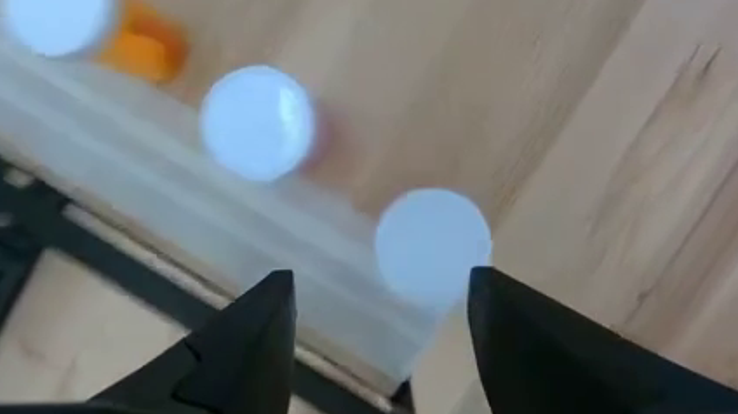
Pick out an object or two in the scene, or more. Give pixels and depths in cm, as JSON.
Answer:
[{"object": "pink bottle", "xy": [261, 122], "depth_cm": 12.6}]

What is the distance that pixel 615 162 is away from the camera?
0.332m

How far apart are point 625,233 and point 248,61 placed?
0.249 m

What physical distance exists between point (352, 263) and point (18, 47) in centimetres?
13.8

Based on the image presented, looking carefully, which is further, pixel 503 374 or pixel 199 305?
pixel 199 305

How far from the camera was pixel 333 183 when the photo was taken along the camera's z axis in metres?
0.188

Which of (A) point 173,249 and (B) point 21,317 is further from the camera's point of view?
(B) point 21,317

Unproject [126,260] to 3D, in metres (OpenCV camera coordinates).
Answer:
(-0.071, 0.015, 0.159)

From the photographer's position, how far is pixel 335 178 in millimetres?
188

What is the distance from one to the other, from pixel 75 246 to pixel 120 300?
0.673 feet

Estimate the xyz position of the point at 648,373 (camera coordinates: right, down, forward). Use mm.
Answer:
(32, 19, 67)

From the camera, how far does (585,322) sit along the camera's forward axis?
84 millimetres

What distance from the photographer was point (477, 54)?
0.601 feet

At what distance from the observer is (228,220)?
0.190 m

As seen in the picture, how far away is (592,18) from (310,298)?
128mm

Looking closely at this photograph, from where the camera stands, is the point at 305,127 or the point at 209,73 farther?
the point at 209,73

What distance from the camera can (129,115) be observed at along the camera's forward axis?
18.7 cm

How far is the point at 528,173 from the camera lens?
187mm
